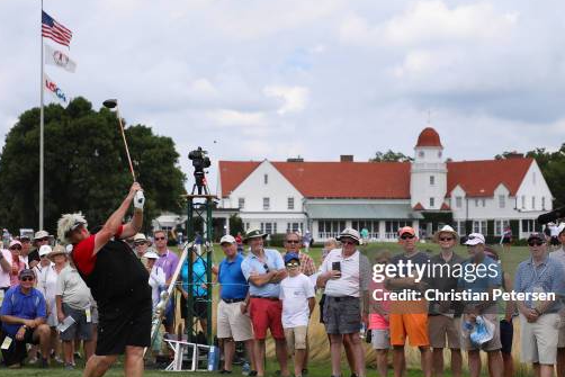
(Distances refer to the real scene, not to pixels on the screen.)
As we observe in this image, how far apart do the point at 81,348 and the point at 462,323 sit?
8174 mm

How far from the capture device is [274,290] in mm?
15094

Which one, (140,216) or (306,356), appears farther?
(306,356)

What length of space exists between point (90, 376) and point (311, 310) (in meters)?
5.94

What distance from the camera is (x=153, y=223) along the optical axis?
77.9m

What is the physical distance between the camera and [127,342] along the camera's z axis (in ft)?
31.1

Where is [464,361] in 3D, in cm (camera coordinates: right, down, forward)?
(280, 267, 1652)

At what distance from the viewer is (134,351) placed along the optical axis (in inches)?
374

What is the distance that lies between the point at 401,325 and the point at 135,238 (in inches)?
223

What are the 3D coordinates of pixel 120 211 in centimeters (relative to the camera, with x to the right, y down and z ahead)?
(-138, 19, 918)

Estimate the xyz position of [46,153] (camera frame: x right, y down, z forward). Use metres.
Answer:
(-16.96, -2.51, 77.66)

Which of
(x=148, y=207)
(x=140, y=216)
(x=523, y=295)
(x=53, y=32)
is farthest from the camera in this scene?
(x=148, y=207)

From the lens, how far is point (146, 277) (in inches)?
378

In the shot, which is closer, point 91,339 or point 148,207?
point 91,339

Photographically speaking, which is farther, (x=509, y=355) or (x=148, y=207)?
(x=148, y=207)

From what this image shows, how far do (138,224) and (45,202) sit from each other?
227 ft

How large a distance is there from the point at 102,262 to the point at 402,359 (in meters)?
5.53

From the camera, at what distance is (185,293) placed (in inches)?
677

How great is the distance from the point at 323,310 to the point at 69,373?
13.0ft

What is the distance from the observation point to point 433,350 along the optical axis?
13.7 m

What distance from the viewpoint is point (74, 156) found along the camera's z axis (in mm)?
78127

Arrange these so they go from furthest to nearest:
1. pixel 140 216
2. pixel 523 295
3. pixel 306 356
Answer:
pixel 306 356, pixel 523 295, pixel 140 216

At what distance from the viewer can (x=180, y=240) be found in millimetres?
72558
